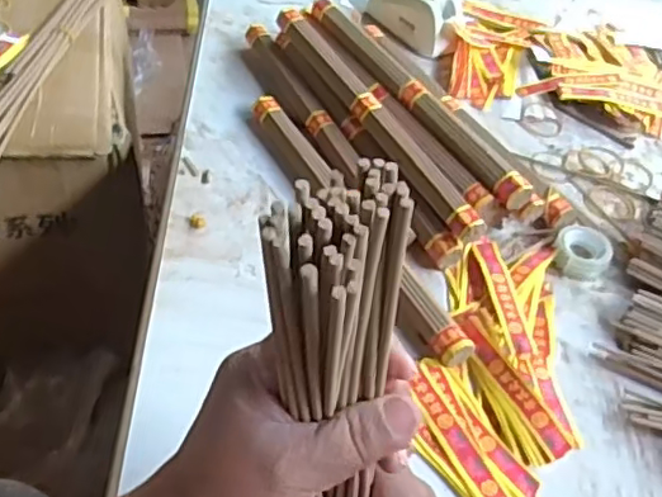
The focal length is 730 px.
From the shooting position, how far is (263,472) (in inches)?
10.04

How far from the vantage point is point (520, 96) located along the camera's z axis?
780mm

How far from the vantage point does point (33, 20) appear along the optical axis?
0.835 meters

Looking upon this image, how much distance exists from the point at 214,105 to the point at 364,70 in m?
0.151

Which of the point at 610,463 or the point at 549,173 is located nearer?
the point at 610,463

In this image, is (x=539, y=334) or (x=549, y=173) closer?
(x=539, y=334)

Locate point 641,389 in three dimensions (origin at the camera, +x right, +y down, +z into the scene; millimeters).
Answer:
(230, 105, 558)

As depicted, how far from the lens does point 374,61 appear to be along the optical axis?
694 millimetres

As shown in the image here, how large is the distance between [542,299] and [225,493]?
39.3cm

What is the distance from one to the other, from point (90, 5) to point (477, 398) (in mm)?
633

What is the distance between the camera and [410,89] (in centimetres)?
67.1

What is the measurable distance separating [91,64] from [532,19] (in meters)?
0.534

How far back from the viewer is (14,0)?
0.837 metres

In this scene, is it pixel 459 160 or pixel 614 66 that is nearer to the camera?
pixel 459 160

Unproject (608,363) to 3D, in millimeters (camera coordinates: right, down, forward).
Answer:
(210, 87, 567)

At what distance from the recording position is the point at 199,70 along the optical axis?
0.746 m

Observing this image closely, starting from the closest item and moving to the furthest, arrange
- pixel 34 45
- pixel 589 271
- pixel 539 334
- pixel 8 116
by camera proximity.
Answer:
pixel 539 334
pixel 589 271
pixel 8 116
pixel 34 45

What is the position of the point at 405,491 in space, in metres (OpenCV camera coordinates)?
(0.032, 0.106, 0.325)

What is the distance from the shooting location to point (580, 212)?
0.670 meters

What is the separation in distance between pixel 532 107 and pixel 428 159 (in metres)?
0.194

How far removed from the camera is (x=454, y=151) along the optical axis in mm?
643

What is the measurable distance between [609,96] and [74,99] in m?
0.553

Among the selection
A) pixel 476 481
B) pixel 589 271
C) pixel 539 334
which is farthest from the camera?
pixel 589 271
